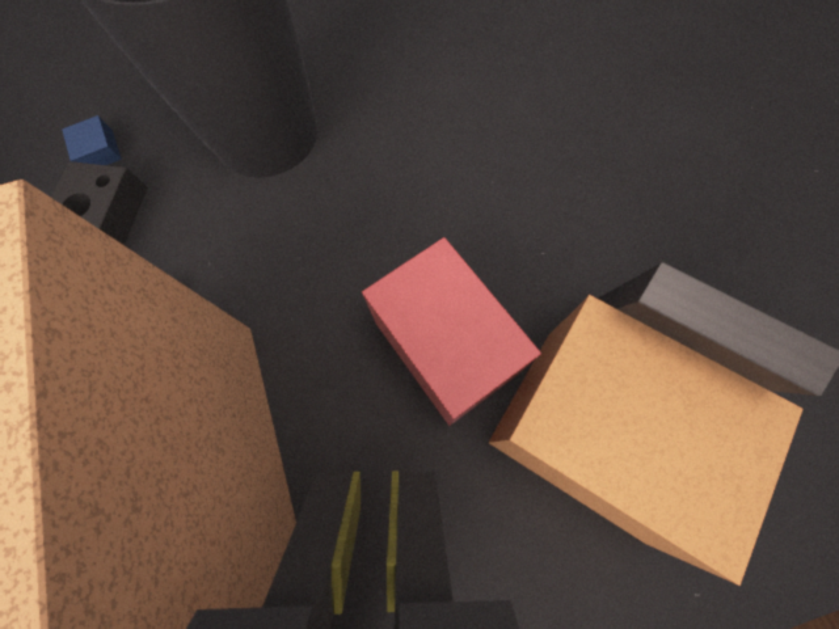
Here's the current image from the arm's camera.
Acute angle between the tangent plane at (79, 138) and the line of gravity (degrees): 90
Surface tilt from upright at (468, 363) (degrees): 90
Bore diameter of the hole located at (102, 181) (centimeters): 1
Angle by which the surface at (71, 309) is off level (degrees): 90
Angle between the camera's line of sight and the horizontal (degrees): 72
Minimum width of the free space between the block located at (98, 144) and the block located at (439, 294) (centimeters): 23
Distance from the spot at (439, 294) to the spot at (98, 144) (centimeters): 27
